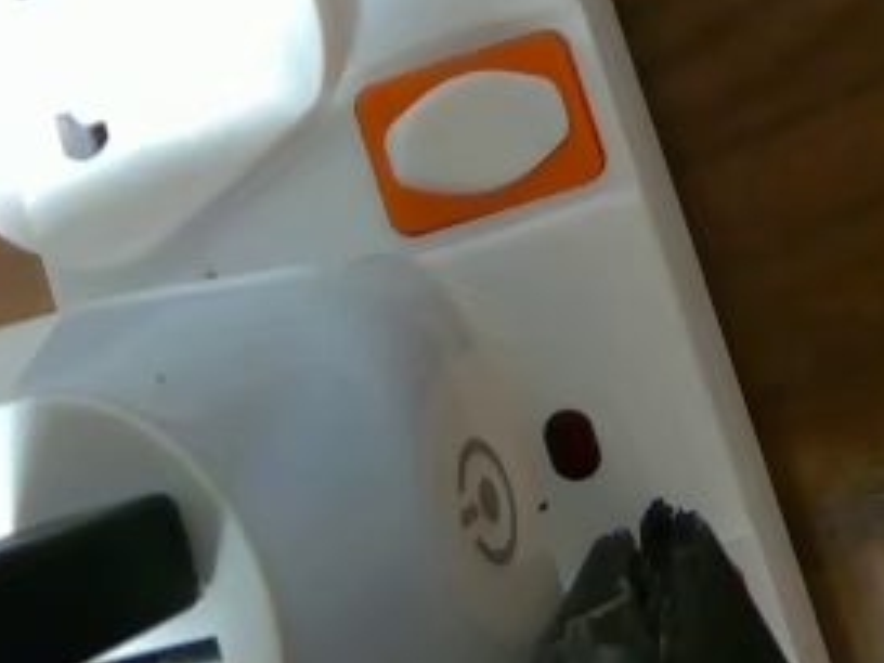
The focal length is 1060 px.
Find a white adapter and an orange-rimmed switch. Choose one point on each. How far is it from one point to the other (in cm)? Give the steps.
White adapter: at (277, 76), depth ~ 10.2 cm
Orange-rimmed switch: at (482, 141), depth ~ 10.3 cm
Difference in the image plane ~ 2.1 cm
Depth difference = 10.3 - 10.2 = 0.1 cm
Distance = sqrt(difference in the image plane**2 + depth difference**2) = sqrt(2.1**2 + 0.1**2) = 2.1 cm
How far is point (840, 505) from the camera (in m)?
0.117
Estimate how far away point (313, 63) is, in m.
0.101
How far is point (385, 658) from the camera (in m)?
0.071
